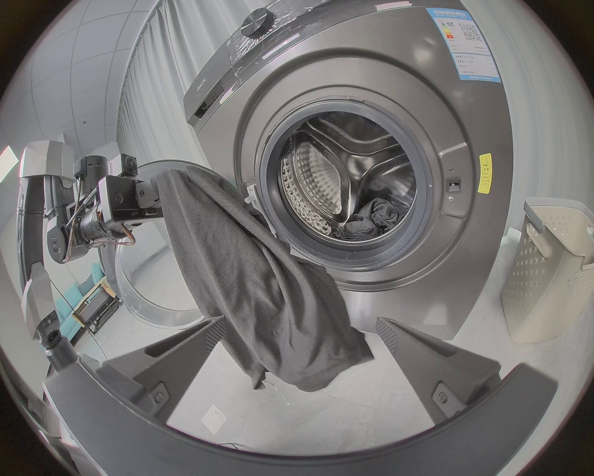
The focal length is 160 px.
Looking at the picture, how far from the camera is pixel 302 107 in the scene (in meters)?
0.207

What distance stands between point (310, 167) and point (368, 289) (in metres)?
0.467

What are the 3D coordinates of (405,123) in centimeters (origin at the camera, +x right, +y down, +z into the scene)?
(14.1, -15.0, 15.9)

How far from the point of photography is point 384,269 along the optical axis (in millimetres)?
302

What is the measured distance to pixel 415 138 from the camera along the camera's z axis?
0.529ft

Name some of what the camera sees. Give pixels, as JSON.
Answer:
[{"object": "hanging cloth", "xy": [247, 272]}]

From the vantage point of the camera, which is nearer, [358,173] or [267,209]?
[267,209]

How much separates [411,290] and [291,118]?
0.403 m

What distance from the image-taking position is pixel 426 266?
0.248 meters

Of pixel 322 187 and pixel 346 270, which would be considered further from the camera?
pixel 322 187

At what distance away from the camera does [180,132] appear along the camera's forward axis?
3.294 feet

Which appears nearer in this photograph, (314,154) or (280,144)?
(280,144)

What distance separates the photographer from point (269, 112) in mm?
238

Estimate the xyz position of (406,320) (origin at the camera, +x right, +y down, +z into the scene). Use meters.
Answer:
(0.289, 0.221, 0.347)

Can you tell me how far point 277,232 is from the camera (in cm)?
40.7

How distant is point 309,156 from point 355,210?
25.9cm

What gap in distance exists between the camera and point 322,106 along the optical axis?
193 millimetres

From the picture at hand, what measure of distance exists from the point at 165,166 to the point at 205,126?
0.455 ft
